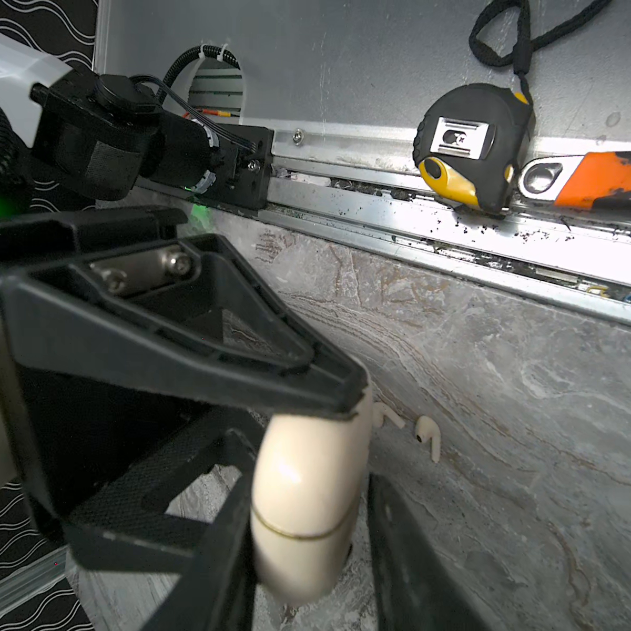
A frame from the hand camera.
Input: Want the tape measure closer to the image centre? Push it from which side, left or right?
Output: right
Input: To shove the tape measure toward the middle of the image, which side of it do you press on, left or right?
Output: right
